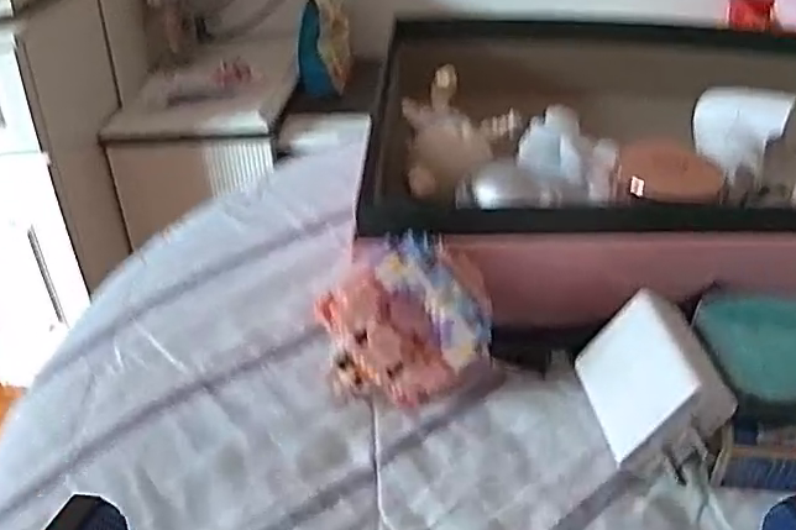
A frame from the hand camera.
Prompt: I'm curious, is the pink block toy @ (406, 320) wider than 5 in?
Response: nope

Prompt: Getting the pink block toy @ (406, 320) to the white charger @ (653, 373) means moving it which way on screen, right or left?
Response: right

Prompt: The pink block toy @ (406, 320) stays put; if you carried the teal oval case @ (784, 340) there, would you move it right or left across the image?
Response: left

